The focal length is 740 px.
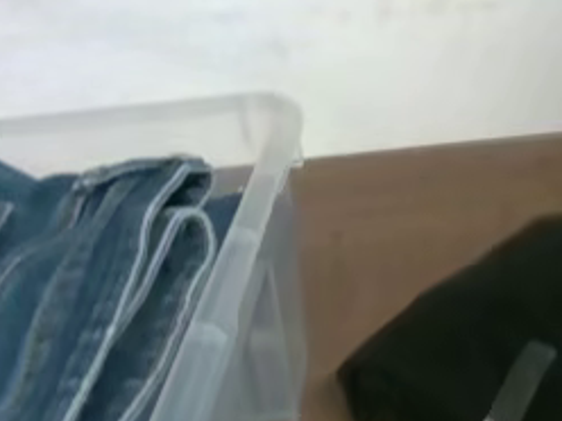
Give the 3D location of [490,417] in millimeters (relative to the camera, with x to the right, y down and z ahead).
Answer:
(82, 81, 275)

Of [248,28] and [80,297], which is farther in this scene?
[248,28]

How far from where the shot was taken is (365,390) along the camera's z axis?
0.32m

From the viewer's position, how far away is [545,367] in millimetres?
279

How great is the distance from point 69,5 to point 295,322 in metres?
0.35

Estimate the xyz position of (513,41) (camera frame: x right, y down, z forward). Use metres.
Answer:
(0.185, -0.135, 0.567)

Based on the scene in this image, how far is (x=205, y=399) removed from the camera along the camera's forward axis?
187mm

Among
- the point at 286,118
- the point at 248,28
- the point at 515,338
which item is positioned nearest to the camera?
the point at 515,338

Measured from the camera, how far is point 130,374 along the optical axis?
0.812ft

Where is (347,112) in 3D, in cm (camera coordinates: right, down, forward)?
(5.7, -8.1, 61.3)

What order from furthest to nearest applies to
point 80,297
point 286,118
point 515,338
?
point 286,118 > point 515,338 > point 80,297

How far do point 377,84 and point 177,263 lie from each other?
1.175ft

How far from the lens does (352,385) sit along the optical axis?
32.6cm

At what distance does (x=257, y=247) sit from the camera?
0.25 meters

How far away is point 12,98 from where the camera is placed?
64.4cm

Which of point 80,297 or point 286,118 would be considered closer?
point 80,297

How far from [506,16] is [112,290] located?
1.354 feet

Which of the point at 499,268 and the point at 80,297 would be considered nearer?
the point at 80,297

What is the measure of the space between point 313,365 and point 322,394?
2.5 centimetres

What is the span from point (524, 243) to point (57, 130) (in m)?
0.24

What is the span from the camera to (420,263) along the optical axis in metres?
0.46

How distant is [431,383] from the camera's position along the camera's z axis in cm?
29.7

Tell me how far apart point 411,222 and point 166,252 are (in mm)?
260
